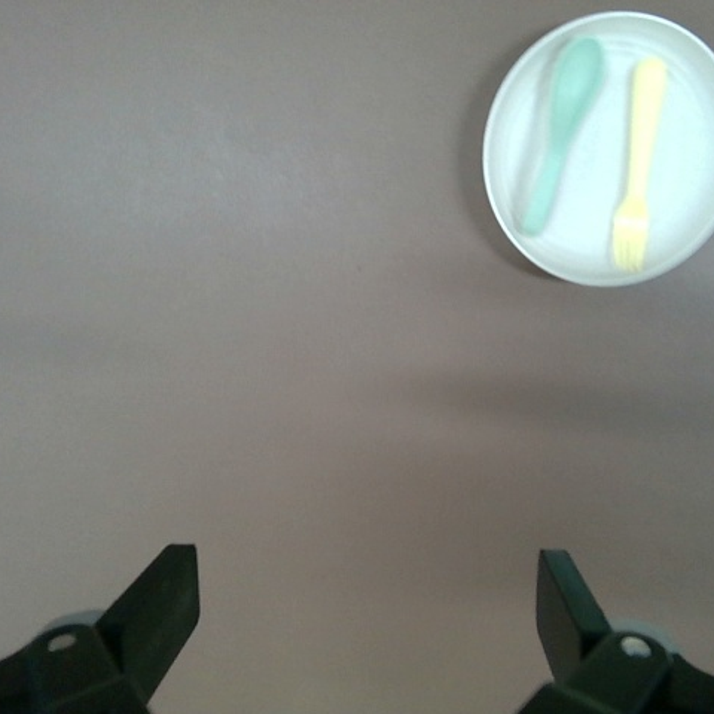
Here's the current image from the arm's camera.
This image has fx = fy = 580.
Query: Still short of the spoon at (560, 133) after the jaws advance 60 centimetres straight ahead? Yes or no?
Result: No
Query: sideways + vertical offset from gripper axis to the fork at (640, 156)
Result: Right: 19.8 centimetres / up: 20.0 centimetres
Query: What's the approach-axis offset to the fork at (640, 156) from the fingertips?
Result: 31.2 centimetres
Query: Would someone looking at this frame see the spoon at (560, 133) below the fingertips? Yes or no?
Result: No
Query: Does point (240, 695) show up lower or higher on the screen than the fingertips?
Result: Lower
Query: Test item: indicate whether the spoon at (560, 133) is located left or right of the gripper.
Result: Right
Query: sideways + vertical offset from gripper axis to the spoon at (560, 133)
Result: Right: 13.2 centimetres / up: 21.8 centimetres
